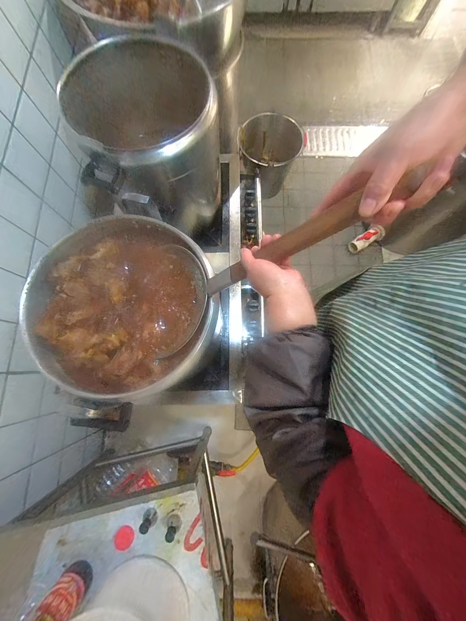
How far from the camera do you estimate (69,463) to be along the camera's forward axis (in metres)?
0.96

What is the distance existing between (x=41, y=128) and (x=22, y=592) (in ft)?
4.46

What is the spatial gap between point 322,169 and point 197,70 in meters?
1.19

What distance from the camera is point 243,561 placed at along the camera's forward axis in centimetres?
107.9

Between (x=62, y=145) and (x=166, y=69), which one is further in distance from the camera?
(x=62, y=145)

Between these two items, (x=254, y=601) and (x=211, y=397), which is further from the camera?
(x=254, y=601)

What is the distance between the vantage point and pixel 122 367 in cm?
53.6

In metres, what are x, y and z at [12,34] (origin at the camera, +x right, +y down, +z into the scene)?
(-0.717, -0.899, 0.751)

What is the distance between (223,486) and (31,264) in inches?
53.05

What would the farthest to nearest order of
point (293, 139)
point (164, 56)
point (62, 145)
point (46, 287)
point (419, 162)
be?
point (293, 139) > point (62, 145) > point (164, 56) > point (46, 287) > point (419, 162)

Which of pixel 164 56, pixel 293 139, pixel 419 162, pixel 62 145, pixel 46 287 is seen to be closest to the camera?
pixel 419 162

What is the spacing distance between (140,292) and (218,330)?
0.41 metres

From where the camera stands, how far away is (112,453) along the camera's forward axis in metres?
1.09

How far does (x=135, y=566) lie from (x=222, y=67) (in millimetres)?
1859

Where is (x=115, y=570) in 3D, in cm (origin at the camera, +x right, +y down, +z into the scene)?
(-25.4, 56.0, 49.7)

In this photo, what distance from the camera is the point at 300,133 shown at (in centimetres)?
139.7

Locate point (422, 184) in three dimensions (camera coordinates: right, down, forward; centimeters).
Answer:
(17.8, -11.8, 21.7)

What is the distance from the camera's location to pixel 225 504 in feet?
3.88

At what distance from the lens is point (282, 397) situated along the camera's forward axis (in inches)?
11.02

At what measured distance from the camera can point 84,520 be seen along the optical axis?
53.5 centimetres

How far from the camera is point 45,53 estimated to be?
0.89 metres

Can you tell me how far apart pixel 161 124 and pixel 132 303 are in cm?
83.3

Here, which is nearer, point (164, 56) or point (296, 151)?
point (164, 56)
